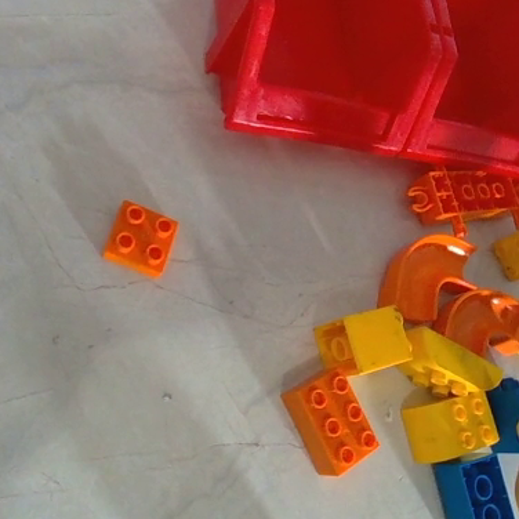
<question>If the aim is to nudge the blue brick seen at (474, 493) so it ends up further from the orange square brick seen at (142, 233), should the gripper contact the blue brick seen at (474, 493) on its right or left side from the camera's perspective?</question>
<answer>left</answer>
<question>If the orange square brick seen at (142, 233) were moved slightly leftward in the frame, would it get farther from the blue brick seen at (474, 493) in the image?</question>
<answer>yes</answer>
